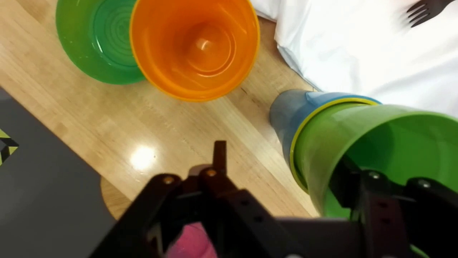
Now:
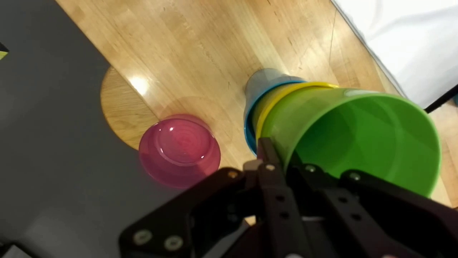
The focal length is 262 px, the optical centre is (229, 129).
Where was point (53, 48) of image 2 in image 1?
hidden
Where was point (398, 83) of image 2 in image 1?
hidden
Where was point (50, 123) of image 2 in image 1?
[59, 210]
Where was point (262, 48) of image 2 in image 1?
[246, 134]
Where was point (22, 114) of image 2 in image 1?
[32, 204]
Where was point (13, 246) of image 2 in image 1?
out of view
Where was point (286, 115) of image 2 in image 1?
moved
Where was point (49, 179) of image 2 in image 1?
out of view
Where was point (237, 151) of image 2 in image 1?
hidden
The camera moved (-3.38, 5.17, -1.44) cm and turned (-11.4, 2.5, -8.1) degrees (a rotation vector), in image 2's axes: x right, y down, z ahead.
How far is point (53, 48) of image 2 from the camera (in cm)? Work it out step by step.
Same point in image 1: hidden, so can't triangulate
Depth ~ 135.1 cm
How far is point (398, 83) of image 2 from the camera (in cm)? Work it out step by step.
Same point in image 1: hidden, so can't triangulate
Depth ~ 37.7 cm
